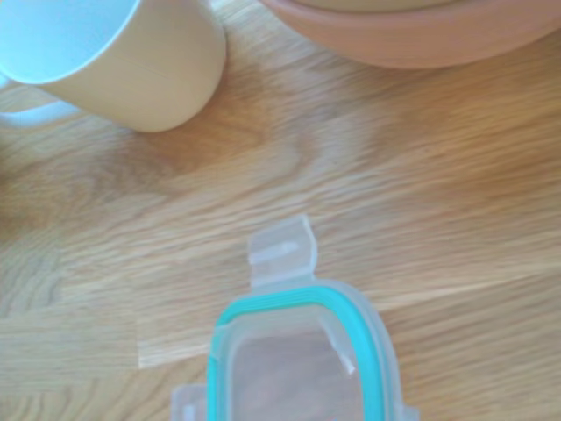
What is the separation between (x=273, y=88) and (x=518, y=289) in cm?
16.3

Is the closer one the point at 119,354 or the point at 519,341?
the point at 519,341

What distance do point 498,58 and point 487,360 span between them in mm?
138

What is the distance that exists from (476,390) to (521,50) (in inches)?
6.08

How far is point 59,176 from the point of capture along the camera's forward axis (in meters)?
0.341

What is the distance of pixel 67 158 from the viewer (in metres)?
0.341

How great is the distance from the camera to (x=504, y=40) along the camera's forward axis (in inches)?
7.79

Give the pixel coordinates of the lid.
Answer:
(299,368)

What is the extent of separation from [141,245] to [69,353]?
7.5 cm

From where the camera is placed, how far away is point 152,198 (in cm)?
30.8

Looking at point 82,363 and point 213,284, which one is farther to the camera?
point 82,363

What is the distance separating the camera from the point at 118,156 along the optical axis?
12.80 inches

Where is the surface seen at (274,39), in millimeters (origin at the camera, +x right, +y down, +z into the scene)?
(-8, -99, 300)

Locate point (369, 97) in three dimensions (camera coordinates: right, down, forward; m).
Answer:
(0.042, -0.060, 0.270)

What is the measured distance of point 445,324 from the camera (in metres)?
0.231

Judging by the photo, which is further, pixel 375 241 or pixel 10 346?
pixel 10 346

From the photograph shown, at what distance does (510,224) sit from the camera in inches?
9.06

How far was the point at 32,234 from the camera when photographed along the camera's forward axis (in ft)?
1.109
